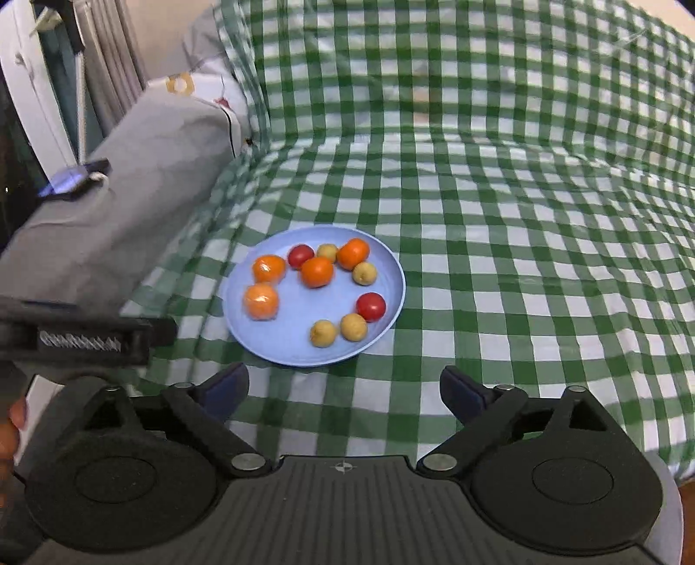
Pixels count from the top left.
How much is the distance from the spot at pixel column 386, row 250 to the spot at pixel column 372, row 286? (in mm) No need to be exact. Estimated: 45 millimetres.
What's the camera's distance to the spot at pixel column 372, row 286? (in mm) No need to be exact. Estimated at 360 millimetres.
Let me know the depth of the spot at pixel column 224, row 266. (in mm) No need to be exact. About 396 millimetres from the camera.
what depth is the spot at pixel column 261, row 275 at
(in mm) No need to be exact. Somewhere near 362 millimetres.
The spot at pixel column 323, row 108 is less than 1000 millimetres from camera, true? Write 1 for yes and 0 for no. 1
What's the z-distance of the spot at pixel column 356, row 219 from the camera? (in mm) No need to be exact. Estimated at 451 millimetres.
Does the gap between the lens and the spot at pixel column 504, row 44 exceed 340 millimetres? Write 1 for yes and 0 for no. 1
